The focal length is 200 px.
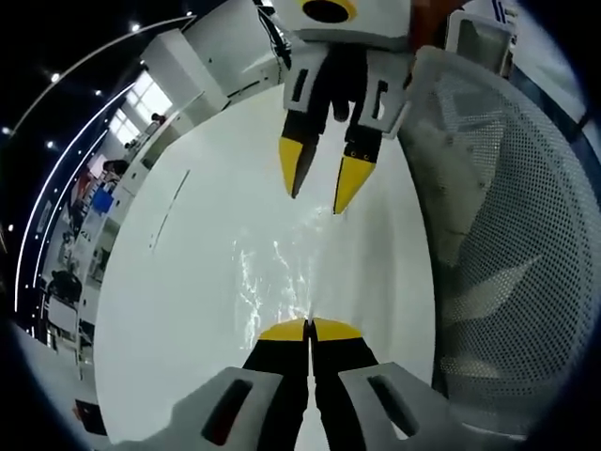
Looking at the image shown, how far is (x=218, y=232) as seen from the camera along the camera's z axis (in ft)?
1.081

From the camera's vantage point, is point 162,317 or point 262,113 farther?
point 262,113

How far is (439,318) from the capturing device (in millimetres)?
155

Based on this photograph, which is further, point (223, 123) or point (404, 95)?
point (223, 123)

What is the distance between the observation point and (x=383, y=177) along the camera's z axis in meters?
0.258

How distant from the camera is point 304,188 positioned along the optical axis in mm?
302

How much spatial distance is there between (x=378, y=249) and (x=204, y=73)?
4954 millimetres

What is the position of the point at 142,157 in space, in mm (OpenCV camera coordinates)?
(-2132, -908, 1799)

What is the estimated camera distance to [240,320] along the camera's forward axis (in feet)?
0.750

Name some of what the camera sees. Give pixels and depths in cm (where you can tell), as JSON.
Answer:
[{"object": "white round desk", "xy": [188, 282], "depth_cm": 29.9}, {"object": "clear plastic zip bag", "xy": [272, 272]}]

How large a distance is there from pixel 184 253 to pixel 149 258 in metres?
0.180

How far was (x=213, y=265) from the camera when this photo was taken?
29.4 centimetres

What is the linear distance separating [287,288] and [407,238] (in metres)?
0.152

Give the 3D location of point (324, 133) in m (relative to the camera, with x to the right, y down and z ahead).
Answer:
(0.037, -0.182, 0.357)

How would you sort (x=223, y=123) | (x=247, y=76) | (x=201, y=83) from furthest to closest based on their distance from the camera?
(x=247, y=76)
(x=201, y=83)
(x=223, y=123)

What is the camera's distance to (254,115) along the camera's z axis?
557 mm

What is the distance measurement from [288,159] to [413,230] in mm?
160

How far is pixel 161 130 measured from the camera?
221.9 cm
